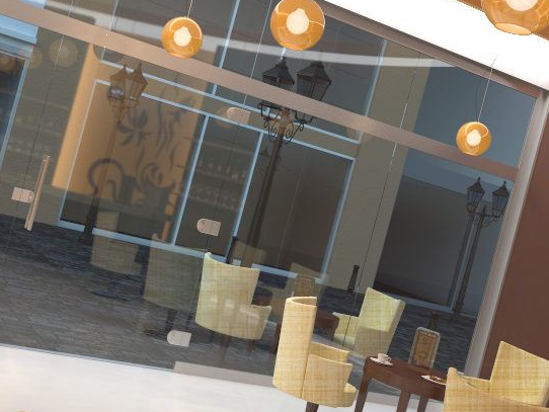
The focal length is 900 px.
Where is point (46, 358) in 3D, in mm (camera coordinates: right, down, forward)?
(-1796, 1203, 7124)

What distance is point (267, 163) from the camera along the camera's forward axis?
7.99 m

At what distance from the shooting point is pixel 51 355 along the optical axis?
7.27 metres

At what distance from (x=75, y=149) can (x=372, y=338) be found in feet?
11.2

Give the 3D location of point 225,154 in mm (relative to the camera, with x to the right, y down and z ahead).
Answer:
(-425, -448, 7800)

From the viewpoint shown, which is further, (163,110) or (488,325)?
(488,325)

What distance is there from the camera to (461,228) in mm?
9036

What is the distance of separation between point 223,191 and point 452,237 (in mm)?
2561

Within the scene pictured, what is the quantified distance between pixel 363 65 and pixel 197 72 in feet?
5.42

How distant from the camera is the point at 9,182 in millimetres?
7023

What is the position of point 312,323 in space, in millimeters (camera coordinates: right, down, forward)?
(269, 830, 6346)

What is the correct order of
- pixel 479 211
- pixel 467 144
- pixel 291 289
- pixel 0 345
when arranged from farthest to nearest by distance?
1. pixel 479 211
2. pixel 291 289
3. pixel 467 144
4. pixel 0 345

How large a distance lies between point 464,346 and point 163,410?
3892 mm

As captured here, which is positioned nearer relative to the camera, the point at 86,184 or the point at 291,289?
the point at 86,184

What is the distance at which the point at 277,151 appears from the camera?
8.02 m

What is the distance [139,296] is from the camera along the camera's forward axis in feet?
25.0

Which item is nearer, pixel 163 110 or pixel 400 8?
pixel 163 110

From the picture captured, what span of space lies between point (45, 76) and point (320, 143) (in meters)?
2.53

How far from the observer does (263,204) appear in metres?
8.02

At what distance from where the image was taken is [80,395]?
632 cm

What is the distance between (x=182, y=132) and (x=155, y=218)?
2.50 feet

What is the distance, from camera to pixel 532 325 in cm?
878

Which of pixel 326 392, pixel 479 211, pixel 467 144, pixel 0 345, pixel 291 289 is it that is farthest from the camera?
pixel 479 211
